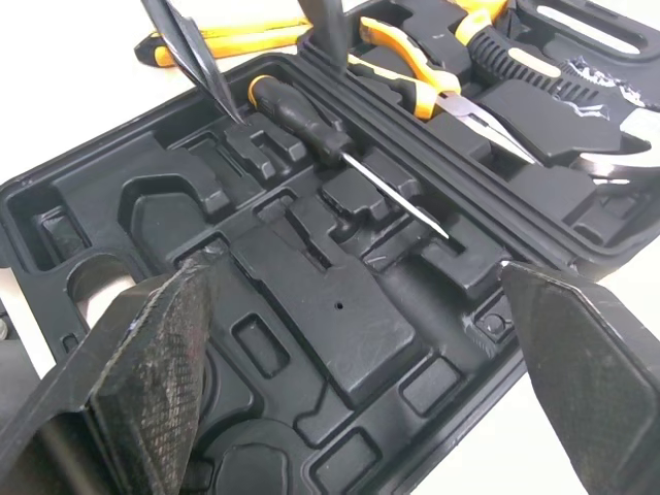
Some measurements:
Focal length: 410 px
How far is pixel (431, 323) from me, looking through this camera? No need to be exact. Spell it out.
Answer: Seventeen centimetres
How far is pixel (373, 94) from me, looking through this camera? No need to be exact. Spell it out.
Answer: Twenty-three centimetres
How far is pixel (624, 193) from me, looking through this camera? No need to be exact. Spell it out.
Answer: Twenty-one centimetres
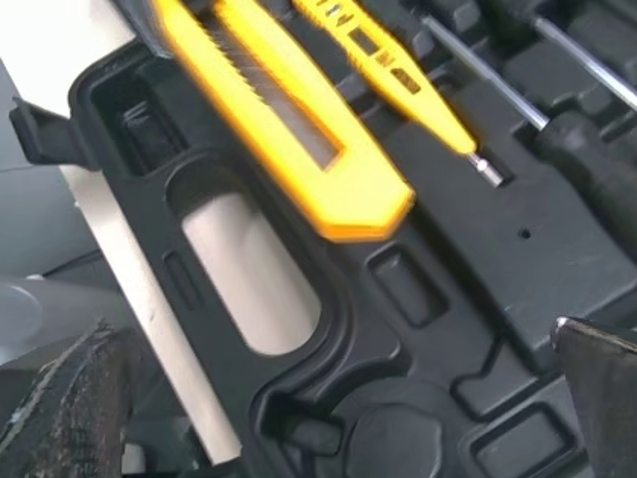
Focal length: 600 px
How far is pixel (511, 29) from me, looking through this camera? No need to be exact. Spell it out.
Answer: Twenty-two centimetres
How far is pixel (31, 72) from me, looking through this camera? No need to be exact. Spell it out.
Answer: Thirty centimetres
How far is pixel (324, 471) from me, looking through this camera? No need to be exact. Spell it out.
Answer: Sixteen centimetres
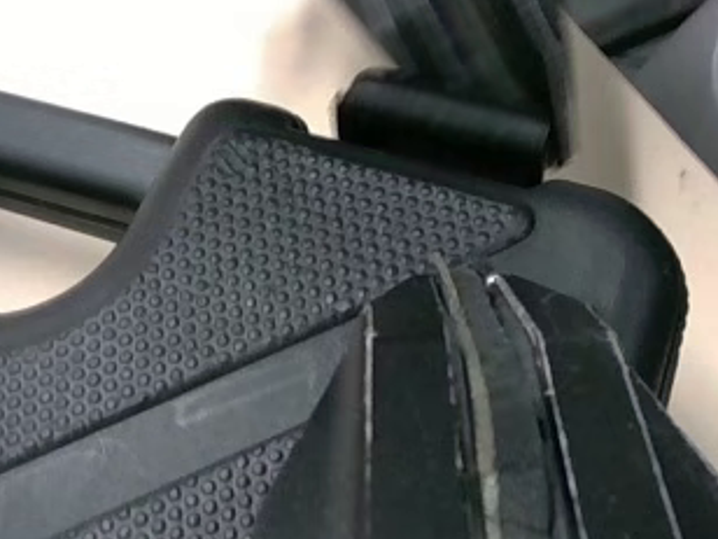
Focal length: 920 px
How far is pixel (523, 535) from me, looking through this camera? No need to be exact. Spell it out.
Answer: Six centimetres
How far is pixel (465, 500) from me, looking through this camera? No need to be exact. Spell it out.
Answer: Six centimetres
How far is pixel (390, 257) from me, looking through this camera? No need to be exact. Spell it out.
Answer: Eleven centimetres
